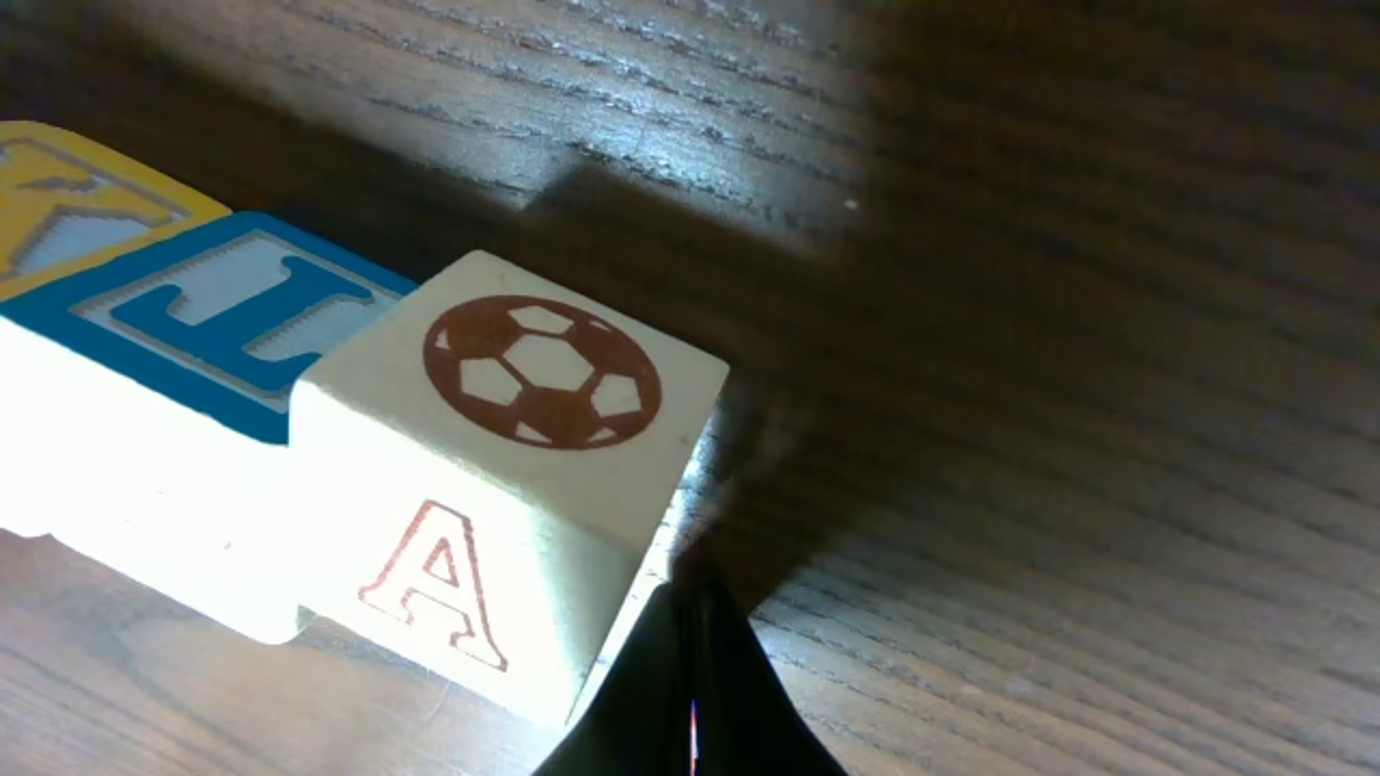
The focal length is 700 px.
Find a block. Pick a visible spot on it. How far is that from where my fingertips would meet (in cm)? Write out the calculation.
Where the fingertips would meet: at (682, 642), depth ≈ 9.5 cm
Block: at (501, 419), depth ≈ 6.1 cm
Ahead = object depth − fingertip depth = 6.1 − 9.5 = -3.4 cm
Right of the fingertips ≈ -1.6 cm
Down from the fingertips ≈ -3.2 cm
Straight-line distance = √(ahead² + right² + down²) = √((-3.4)² + (-1.6)² + (-3.2)²) = 4.9 cm
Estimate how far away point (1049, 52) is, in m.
0.05
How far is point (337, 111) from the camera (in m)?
0.07
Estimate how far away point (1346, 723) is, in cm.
7.7
